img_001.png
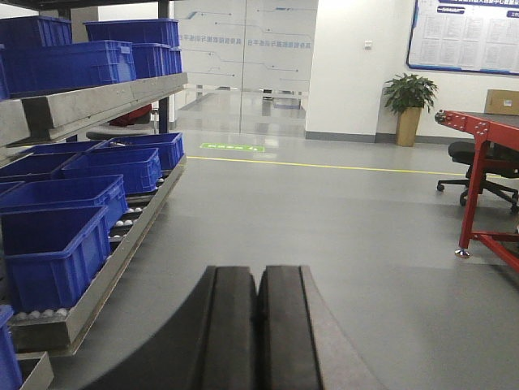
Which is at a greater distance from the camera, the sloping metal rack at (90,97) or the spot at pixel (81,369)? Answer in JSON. {"result": "spot at pixel (81,369)"}
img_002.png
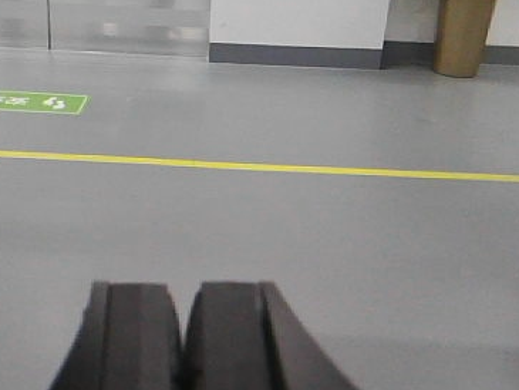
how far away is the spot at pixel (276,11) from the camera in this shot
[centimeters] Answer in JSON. {"result_cm": 382}
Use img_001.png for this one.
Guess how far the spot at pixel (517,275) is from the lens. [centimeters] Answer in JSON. {"result_cm": 212}
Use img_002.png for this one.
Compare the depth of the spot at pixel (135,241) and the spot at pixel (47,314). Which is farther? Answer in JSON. {"result": "spot at pixel (135,241)"}
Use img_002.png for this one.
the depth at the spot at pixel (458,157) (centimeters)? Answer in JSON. {"result_cm": 283}
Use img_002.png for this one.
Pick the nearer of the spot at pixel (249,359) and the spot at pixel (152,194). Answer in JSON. {"result": "spot at pixel (249,359)"}
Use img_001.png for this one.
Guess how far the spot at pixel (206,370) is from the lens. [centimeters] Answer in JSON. {"result_cm": 8}
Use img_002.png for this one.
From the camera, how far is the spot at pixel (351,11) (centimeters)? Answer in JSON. {"result_cm": 385}
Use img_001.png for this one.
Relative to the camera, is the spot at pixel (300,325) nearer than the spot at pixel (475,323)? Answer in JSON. {"result": true}
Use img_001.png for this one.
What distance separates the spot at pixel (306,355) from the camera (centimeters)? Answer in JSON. {"result_cm": 8}
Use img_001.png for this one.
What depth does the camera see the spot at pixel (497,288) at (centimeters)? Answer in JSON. {"result_cm": 199}
